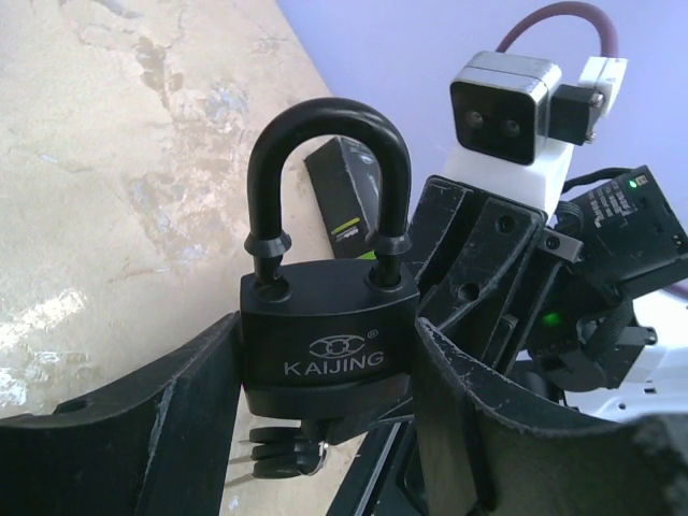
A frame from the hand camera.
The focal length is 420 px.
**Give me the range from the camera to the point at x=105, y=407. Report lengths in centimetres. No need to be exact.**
7 cm

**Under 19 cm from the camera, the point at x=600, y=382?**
no

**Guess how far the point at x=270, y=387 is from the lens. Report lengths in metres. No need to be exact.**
0.13 m

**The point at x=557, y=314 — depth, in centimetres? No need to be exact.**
27 cm

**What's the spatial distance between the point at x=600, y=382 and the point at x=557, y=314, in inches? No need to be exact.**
2 in

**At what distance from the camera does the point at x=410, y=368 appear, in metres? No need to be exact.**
0.14 m

